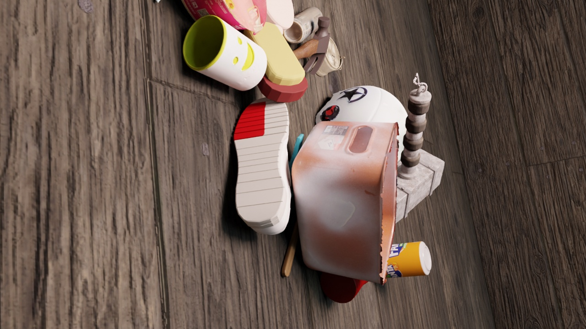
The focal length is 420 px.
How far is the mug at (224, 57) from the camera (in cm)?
64.3
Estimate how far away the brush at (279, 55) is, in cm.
71.7
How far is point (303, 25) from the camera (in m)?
0.91
